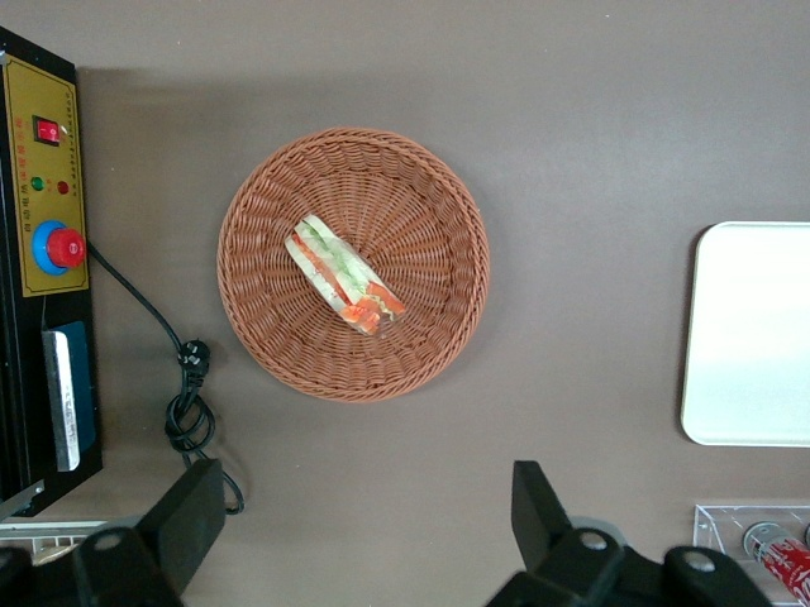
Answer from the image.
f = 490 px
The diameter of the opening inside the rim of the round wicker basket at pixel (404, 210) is 273 millimeters.
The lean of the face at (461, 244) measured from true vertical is 28°.
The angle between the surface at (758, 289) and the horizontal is 2°.
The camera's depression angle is 82°.
